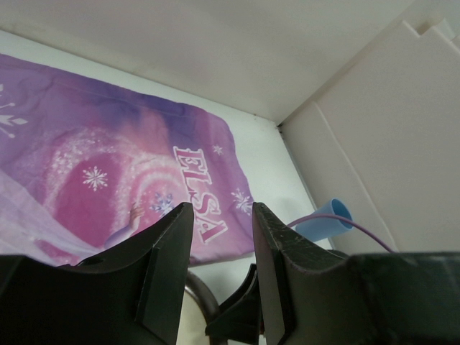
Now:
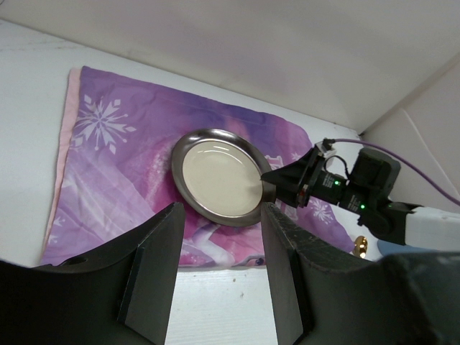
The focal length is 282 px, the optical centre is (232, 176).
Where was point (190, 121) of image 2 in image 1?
[98, 112]
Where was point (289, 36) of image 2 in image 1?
[206, 24]
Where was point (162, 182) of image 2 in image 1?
[65, 184]
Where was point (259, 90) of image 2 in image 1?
[177, 79]
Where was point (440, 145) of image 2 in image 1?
[345, 136]
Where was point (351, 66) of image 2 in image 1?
[268, 59]
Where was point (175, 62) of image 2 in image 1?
[77, 42]
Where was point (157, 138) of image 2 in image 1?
[56, 132]
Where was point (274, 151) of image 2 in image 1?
[195, 144]
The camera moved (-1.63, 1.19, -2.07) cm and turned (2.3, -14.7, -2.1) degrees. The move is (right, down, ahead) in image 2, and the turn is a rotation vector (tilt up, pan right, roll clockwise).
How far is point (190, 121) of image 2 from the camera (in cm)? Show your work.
Same point in image 1: (98, 112)
Lens distortion: small
Corrected for the turn = (98, 112) rotated by (-2.3, 14.7, 2.1) degrees = (181, 125)
Parallax in x = 181 - 190 = -9 px, too small to triangulate
Depth by eye ≈ 60.5 cm
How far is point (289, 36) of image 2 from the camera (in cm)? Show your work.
Same point in image 1: (206, 24)
Lens distortion: small
Corrected for the turn = (206, 24) rotated by (-2.3, 14.7, 2.1) degrees = (284, 37)
Parallax in x = 284 - 289 = -5 px, too small to triangulate
Depth by eye ≈ 64.2 cm
